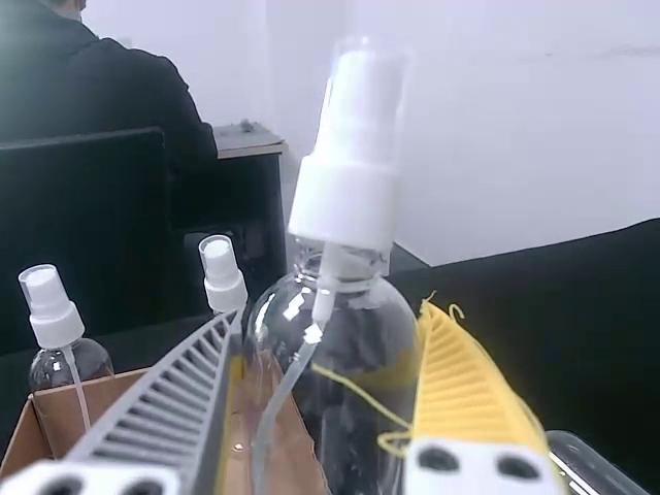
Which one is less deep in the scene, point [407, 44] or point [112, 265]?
point [112, 265]

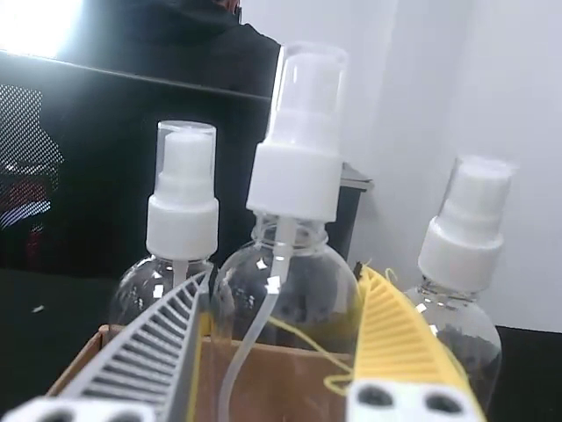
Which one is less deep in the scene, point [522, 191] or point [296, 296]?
point [296, 296]

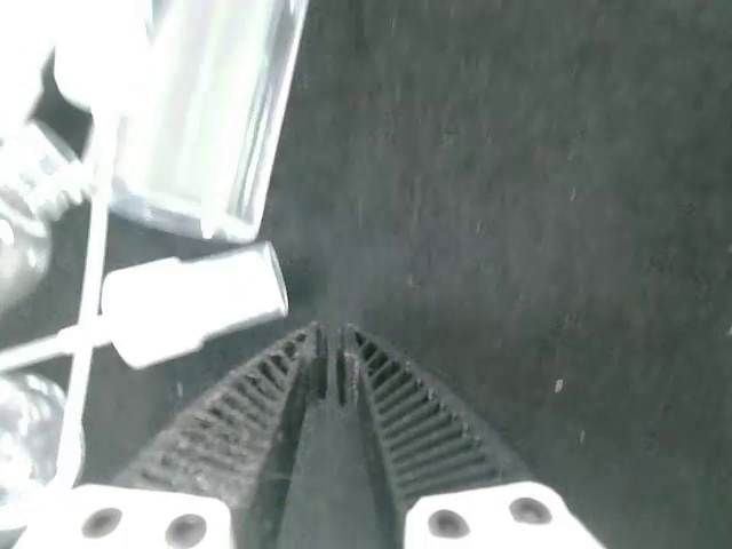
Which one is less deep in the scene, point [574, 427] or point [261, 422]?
point [261, 422]

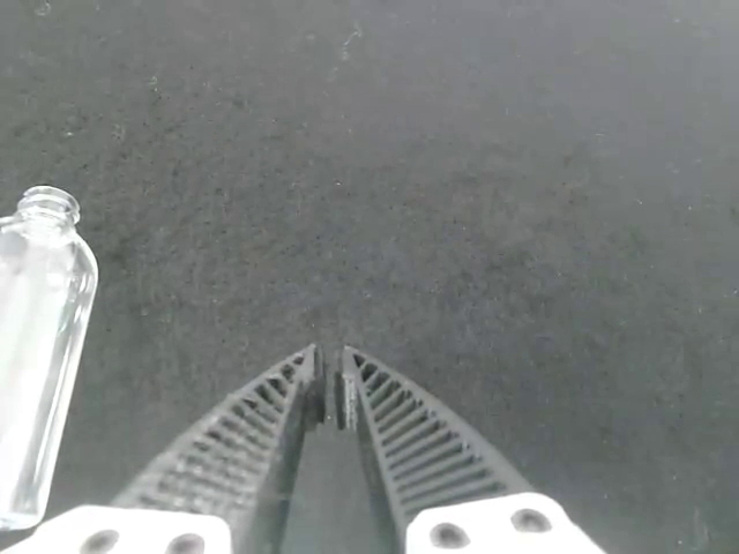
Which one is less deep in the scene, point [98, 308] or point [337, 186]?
point [98, 308]

